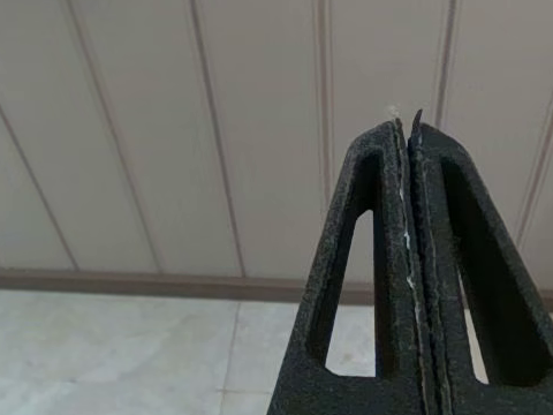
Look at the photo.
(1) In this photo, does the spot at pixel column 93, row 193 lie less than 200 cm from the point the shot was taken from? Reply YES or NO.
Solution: YES
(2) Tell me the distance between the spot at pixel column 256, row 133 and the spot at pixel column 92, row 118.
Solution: 169 mm
